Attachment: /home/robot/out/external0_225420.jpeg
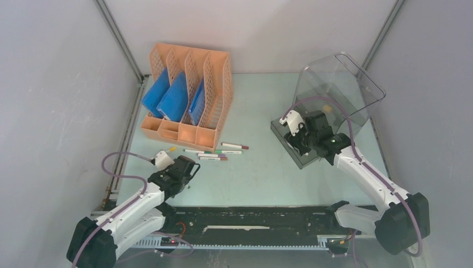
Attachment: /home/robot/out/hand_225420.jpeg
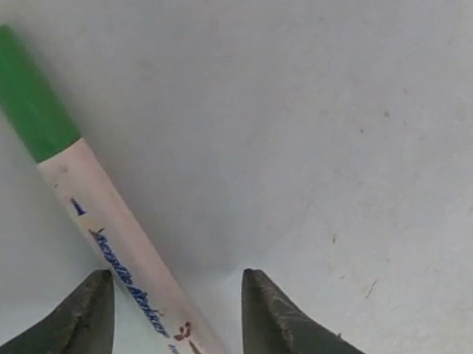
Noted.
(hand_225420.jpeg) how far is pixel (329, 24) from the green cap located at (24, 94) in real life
About 0.078 meters
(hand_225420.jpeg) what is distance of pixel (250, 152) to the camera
About 0.154 meters
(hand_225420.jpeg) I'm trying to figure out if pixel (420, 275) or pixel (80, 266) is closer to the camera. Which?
Pixel (80, 266)
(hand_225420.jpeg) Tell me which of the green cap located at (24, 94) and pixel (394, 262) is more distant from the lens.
Pixel (394, 262)
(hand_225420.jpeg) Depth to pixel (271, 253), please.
About 0.159 meters
